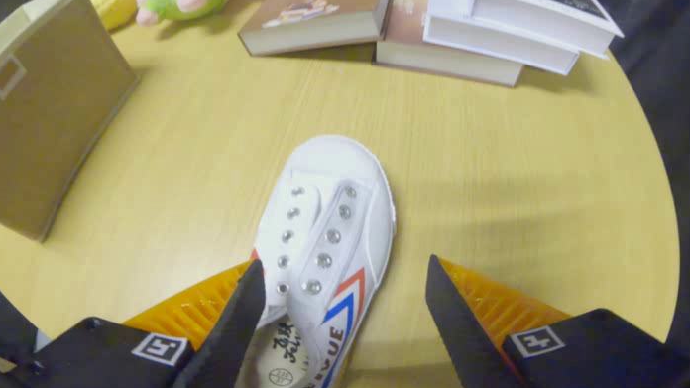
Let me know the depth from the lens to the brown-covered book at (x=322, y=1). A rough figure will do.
Approx. 30 cm
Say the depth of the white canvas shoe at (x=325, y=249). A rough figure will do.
Approx. 19 cm
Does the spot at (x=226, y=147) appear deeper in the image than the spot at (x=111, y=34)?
Nope
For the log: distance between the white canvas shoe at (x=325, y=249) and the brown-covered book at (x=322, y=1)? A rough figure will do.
Approx. 30 cm
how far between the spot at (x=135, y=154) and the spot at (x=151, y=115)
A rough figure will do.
Approx. 6 cm
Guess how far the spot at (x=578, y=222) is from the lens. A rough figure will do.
Approx. 24 cm
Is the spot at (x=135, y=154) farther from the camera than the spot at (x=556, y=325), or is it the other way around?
The spot at (x=135, y=154)
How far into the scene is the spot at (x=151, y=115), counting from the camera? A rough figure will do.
Approx. 32 cm
